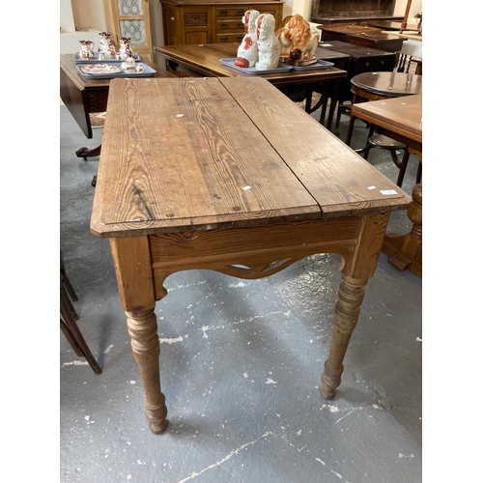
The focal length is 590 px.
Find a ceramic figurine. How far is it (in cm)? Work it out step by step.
Pixel: (267, 43)
Opposite edges: (266, 14), (268, 70)
Size in the image = √((268 - 266)² + (70 - 14)²) = 56 px
Real size ≈ 31.0 cm
Distance from the camera = focal length × real size / size in the image = 590 × 31.0 / 56 = 326.6 cm
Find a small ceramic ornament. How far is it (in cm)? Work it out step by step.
Pixel: (248, 41)
Opposite edges: (245, 67), (252, 10)
Size in the image = √((252 - 245)² + (67 - 10)²) = 57 px
Real size ≈ 32.3 cm
Distance from the camera = focal length × real size / size in the image = 590 × 32.3 / 57 = 334.3 cm
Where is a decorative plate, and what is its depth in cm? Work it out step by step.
Pixel: (100, 69)
Opposite edges: (80, 69), (121, 70)
Size in the image = √((121 - 80)² + (70 - 69)²) = 41 px
Real size ≈ 22.1 cm
Distance from the camera = focal length × real size / size in the image = 590 × 22.1 / 41 = 318.0 cm
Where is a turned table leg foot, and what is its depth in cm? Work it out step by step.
Pixel: (149, 365)
Opposite edges: (140, 311), (158, 433)
Size in the image = √((158 - 140)² + (433 - 311)²) = 123 px
Real size ≈ 43.0 cm
Distance from the camera = focal length × real size / size in the image = 590 × 43.0 / 123 = 206.3 cm
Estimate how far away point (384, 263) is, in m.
2.960
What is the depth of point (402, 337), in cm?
254.2
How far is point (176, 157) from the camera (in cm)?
206.8
